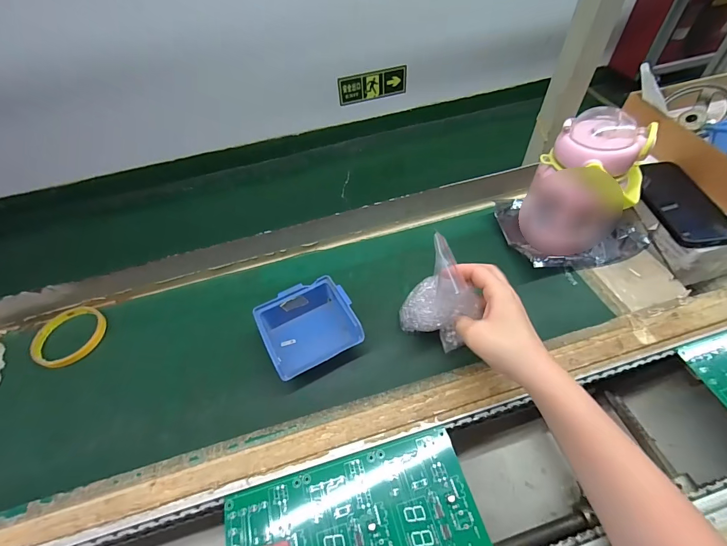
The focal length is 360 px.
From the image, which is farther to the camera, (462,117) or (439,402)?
(462,117)

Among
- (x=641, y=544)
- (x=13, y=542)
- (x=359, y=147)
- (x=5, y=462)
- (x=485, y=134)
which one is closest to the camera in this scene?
(x=641, y=544)

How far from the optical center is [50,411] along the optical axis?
41.4 centimetres

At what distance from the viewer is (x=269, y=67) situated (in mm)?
2193

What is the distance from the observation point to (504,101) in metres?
1.97

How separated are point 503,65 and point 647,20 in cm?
66.1

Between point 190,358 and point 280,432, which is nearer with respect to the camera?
point 280,432

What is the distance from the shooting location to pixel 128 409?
0.41 meters

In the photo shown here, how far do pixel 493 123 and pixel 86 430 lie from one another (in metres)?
2.24

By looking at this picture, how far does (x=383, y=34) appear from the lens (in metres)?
2.23

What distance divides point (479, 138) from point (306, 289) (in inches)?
81.62

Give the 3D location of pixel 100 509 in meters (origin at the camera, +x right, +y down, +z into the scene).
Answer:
(-0.256, 0.230, 0.348)

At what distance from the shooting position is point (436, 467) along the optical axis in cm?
35.4

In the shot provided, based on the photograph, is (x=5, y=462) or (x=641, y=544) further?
(x=5, y=462)

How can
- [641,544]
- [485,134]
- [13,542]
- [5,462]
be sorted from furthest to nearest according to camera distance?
[485,134] > [5,462] > [13,542] > [641,544]

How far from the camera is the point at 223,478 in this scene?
353mm

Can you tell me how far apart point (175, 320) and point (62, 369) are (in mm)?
139

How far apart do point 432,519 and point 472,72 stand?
2458mm

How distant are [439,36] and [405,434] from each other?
2.42 m

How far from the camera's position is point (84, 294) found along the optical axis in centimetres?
48.8

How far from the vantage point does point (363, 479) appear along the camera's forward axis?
1.158 feet

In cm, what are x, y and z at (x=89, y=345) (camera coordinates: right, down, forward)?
(-35.3, 9.3, 46.0)

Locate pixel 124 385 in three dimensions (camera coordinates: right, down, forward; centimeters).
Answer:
(-28.9, 13.6, 43.3)
